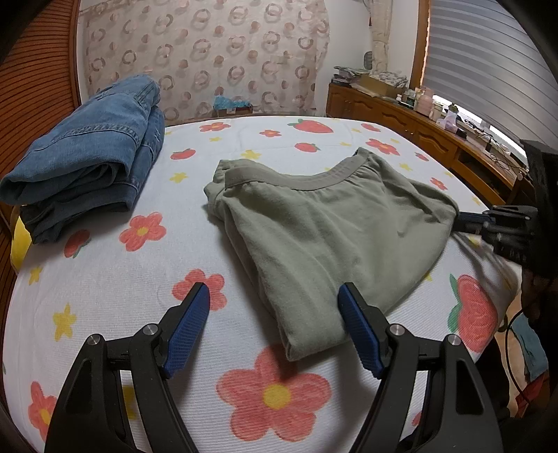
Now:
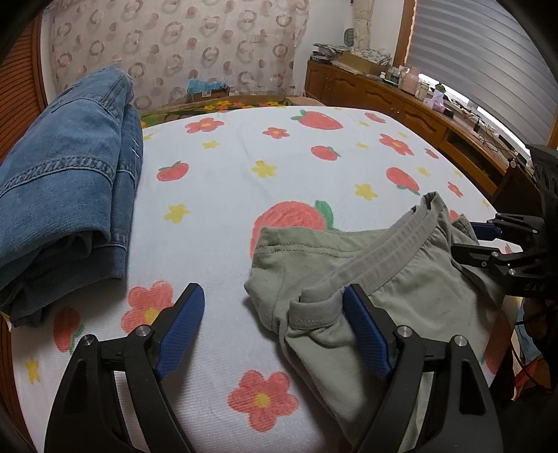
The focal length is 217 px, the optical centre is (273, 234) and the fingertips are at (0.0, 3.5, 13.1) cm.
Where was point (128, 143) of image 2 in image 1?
[152, 130]
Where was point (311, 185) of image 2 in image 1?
[285, 166]
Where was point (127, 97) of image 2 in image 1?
[154, 99]
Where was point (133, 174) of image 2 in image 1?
[152, 149]
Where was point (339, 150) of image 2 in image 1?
[320, 146]
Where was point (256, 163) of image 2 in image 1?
[246, 151]
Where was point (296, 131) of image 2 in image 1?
[288, 132]
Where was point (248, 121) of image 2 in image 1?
[250, 124]
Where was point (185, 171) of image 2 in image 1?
[192, 154]
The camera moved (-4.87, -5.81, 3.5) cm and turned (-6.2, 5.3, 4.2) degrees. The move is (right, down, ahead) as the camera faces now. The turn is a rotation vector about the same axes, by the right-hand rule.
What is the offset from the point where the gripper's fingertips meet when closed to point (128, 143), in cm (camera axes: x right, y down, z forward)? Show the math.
In image 1: (152, 130)
Lens distortion: too large to triangulate
Depth by eye ≈ 16.0 cm
Right of the camera ≈ -13.9 cm
Down from the camera ≈ -8.8 cm
Offset = (right, down, depth) - fingertips = (-13.9, -8.8, 16.0) - (0.0, 3.5, 13.1) = (-13.9, -12.3, 2.9) cm
Is that point where the fingertips would close? no
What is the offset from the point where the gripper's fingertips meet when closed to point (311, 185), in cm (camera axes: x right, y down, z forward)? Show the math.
In image 1: (285, 166)
Lens distortion: small
Corrected for the turn = (285, 166) rotated by (6.2, -5.3, -4.2) degrees = (259, 139)
Disparity in x = 259 - 311 = -52 px
Pixels from centre = 259 - 273 = -14 px
Depth = (focal length · move right - pixels from centre · move ahead) / disparity = (217 · (-4.87) - (-14) · 3.5) / (-52) = (-1056.79 - (-49)) / (-52) = -1007.79 / (-52) = 19.4 cm
Right of the camera ≈ 3.6 cm
Down from the camera ≈ -4.6 cm
Offset = (right, down, depth) - fingertips = (3.6, -4.6, 19.4) - (0.0, 3.5, 13.1) = (3.6, -8.1, 6.3) cm
Is that point where the fingertips would close? no
